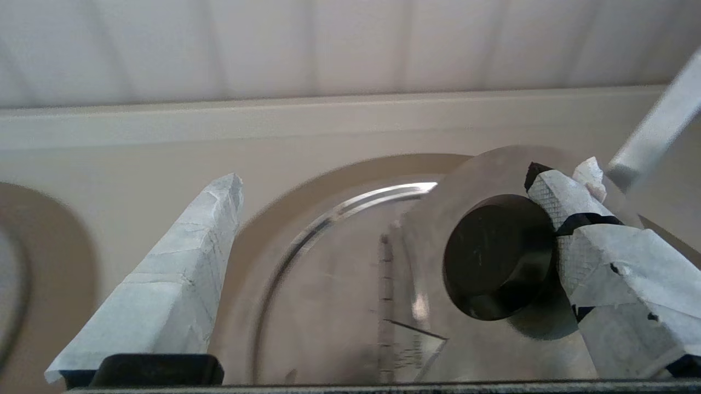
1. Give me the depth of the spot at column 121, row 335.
6.3 centimetres
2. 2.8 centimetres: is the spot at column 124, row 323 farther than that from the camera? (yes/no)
yes
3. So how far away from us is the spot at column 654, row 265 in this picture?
7.4 centimetres
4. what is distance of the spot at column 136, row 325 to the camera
6.5 centimetres
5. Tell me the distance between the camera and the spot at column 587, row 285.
8.2 centimetres
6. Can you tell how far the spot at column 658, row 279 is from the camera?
7.1 centimetres
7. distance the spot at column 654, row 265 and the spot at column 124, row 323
10.7 centimetres
